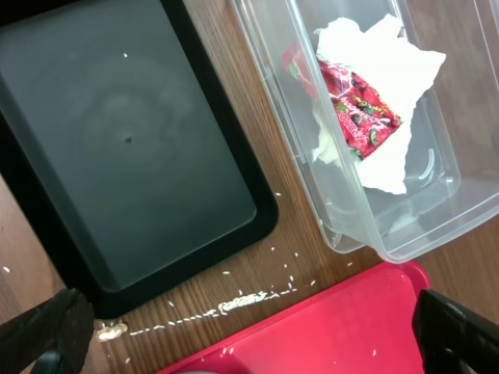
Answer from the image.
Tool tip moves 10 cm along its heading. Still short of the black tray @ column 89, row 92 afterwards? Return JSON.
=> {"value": true}
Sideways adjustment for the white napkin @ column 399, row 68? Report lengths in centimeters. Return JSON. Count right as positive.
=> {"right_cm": 14.8}
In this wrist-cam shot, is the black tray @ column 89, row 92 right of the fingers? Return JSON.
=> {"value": false}
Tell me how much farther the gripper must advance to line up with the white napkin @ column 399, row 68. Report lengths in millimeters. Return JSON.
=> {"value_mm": 287}
